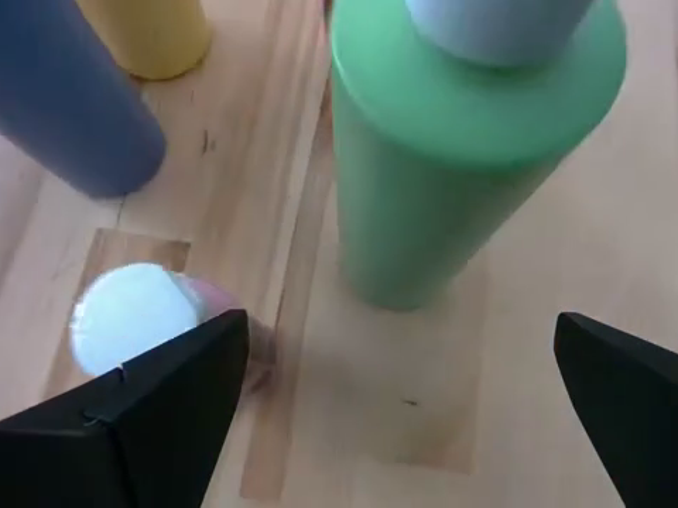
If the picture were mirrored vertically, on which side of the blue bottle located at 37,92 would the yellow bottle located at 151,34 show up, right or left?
right
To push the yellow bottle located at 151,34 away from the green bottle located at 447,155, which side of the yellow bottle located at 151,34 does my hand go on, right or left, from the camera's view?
right
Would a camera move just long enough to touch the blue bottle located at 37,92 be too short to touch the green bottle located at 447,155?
no
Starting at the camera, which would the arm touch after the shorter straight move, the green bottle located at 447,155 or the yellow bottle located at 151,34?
the green bottle
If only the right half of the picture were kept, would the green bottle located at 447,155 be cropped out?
no
